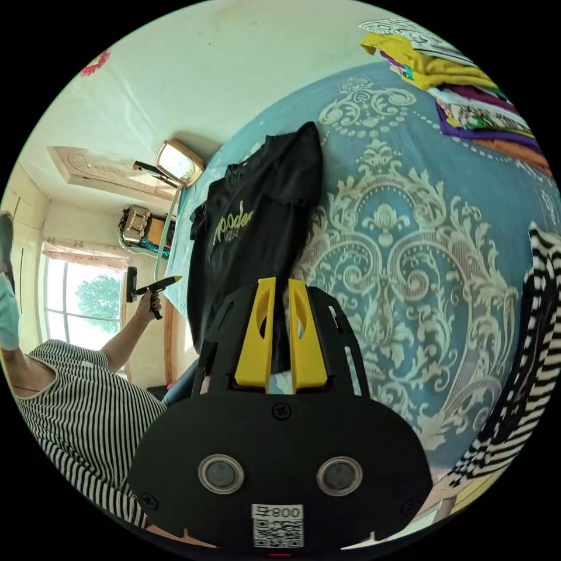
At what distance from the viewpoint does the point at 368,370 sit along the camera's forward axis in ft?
0.557

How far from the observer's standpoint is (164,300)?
3043 mm

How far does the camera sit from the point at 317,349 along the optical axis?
71 mm

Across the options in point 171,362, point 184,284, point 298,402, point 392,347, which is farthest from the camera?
point 171,362

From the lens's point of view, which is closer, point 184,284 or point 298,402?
point 298,402

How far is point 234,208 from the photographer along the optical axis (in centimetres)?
45.8

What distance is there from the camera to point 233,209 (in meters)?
0.459

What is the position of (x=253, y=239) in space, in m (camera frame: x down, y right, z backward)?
(-0.104, -0.061, -0.358)

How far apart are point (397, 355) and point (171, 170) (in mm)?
1551

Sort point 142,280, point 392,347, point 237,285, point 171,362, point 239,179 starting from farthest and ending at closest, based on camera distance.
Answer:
point 171,362
point 142,280
point 239,179
point 237,285
point 392,347

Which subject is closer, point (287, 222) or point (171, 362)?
point (287, 222)

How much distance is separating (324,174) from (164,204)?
99.50 inches

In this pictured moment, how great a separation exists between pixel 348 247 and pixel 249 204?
0.307 m

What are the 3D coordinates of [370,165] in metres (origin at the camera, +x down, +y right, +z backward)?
(-0.189, 0.142, -0.195)

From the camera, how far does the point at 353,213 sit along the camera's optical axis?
0.698ft

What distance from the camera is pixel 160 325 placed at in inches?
121.10

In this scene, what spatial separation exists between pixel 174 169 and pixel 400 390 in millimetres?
1551

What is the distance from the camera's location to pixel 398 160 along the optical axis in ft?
0.538

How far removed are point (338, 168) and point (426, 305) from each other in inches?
9.96

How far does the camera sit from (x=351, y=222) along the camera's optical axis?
8.42 inches

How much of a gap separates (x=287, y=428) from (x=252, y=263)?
329mm

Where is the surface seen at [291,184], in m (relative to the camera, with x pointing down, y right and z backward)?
(-0.204, 0.021, -0.298)

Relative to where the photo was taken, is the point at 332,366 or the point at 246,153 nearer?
the point at 332,366
